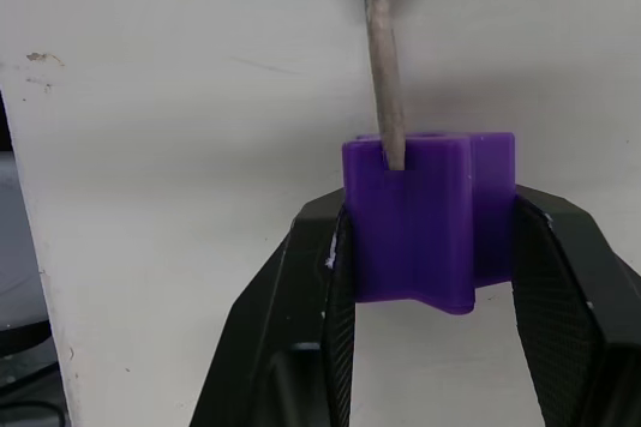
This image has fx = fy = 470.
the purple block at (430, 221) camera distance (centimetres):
8.1
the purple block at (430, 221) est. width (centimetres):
2.9
